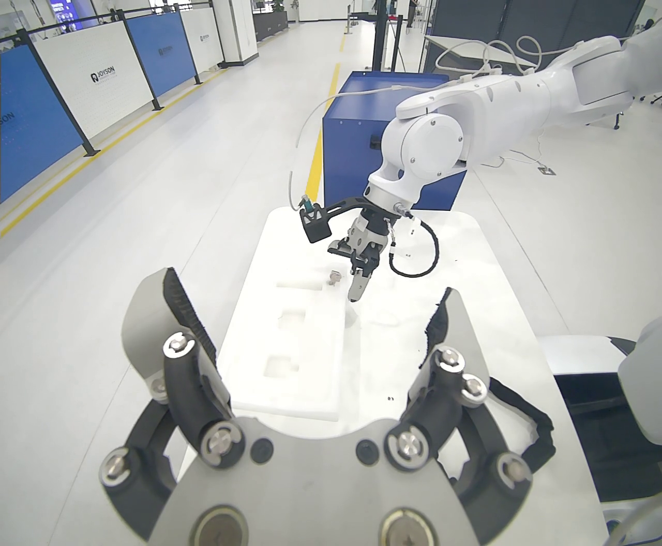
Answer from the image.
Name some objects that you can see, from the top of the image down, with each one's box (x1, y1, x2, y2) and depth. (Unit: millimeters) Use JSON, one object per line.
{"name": "white barrier panel", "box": [180, 8, 224, 73], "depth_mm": 4128}
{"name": "blue barrier panel", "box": [127, 13, 196, 97], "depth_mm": 3308}
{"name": "white barrier panel", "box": [35, 22, 153, 138], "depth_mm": 2461}

